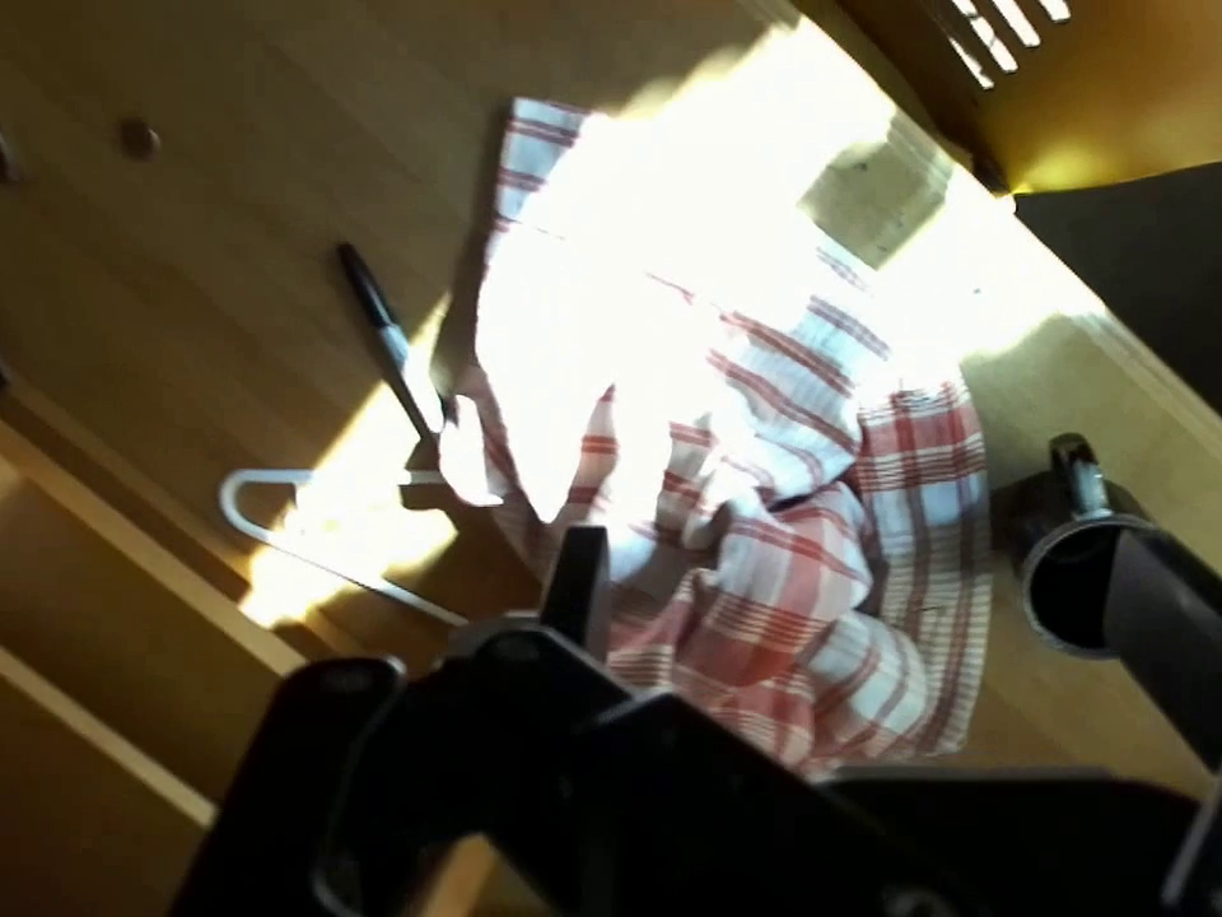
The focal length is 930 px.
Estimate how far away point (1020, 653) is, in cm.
54.7
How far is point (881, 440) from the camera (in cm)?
49.8
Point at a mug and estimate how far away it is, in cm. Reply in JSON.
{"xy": [1076, 507], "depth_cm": 43.4}
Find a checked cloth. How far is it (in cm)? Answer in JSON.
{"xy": [691, 409], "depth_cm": 48.9}
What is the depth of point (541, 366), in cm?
50.3
